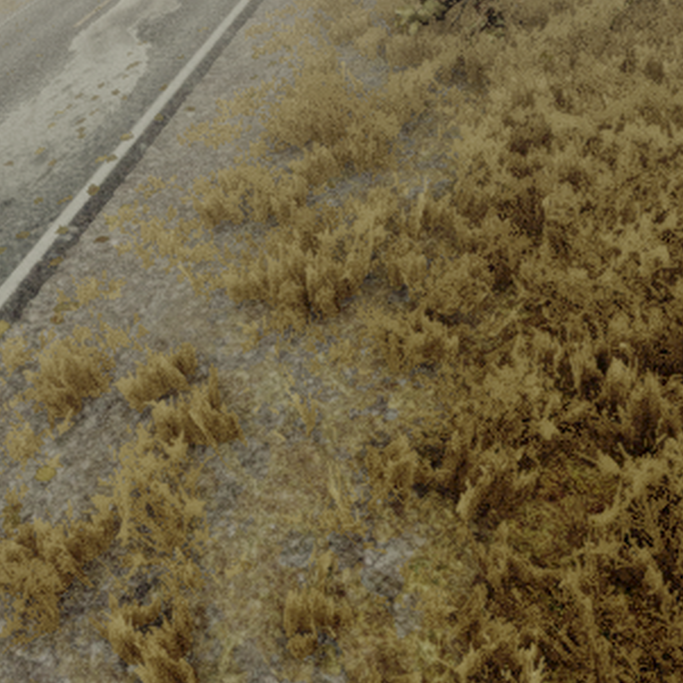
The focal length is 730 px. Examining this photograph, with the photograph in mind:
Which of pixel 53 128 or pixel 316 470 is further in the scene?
pixel 53 128

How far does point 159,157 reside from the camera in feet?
24.9

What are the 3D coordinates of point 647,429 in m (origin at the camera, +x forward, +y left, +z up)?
(4.16, -1.48, -0.38)

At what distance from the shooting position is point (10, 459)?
15.6 ft

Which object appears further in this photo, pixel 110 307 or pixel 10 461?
pixel 110 307

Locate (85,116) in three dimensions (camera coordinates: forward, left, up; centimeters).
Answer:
(862, 329, 286)

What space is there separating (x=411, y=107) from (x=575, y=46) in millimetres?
1824

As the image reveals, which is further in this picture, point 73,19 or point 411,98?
point 73,19

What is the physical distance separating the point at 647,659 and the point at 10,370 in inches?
166

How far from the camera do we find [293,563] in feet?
12.7

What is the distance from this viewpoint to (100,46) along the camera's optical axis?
10781 millimetres

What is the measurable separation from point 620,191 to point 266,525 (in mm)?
3020

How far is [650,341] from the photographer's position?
14.3 feet

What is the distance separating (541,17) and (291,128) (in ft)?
9.23

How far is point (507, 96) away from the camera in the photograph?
21.7ft

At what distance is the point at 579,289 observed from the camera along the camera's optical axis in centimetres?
436

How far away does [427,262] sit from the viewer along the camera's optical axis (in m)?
5.41

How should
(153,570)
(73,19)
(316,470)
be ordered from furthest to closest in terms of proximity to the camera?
(73,19) > (316,470) > (153,570)

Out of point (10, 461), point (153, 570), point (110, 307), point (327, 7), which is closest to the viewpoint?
point (153, 570)

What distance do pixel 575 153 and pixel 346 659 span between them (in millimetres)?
3819

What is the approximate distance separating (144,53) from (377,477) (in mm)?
8367

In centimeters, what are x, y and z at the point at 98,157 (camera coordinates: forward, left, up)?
(760, 271, 204)

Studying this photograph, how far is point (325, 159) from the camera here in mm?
6361
